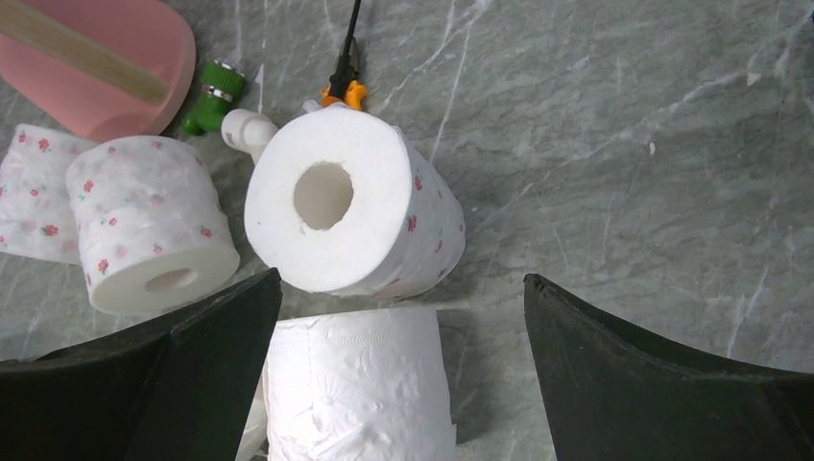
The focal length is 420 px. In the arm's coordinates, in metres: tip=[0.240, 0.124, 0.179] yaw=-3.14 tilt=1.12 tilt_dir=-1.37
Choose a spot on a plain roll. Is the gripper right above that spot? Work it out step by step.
Plain roll: at (356, 385)
Spot straight below the gripper: (496, 301)
Error right in the picture ≈ -0.055 m
Error up in the picture ≈ -0.048 m
Picture right, in the arm's axes = (cos(yaw), sin(yaw)) = (cos(-3.14), sin(-3.14)) = (-1.000, -0.002)
Picture up, in the arm's axes = (-sin(yaw), cos(yaw)) = (0.002, -1.000)
Move = error right × picture right + error up × picture up = -0.055 × (-1.000, -0.002) + (-0.048) × (0.002, -1.000) = (0.055, 0.048) m
New position = tip + move = (0.240, 0.124) + (0.055, 0.048) = (0.295, 0.172) m
Distance to move = √(0.055² + 0.048²) = 0.073 m
Lined up (within 0.02 m)? 0.073 ≥ 0.02, so no
